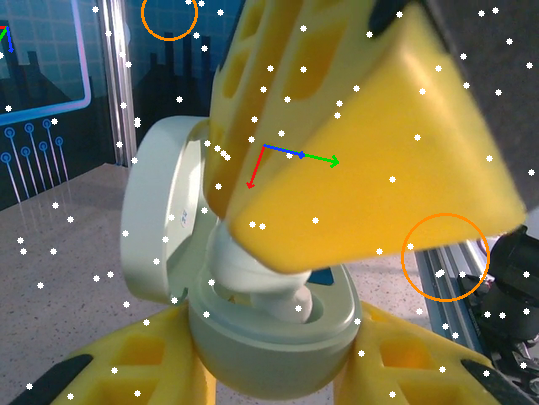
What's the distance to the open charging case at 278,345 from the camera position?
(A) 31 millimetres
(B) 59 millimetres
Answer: B
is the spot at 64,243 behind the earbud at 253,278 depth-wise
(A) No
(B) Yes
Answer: B
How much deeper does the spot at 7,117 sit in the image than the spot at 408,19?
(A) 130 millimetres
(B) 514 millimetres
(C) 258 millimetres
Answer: B
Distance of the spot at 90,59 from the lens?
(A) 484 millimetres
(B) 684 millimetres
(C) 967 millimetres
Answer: B
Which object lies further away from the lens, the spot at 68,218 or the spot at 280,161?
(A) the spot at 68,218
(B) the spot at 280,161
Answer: A
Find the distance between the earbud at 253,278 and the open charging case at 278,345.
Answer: 13 millimetres
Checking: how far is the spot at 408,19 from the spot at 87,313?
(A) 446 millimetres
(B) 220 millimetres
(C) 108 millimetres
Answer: A
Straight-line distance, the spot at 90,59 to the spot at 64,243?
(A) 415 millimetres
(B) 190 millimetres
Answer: A
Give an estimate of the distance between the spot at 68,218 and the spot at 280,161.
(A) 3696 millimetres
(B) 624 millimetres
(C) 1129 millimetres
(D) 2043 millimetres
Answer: B
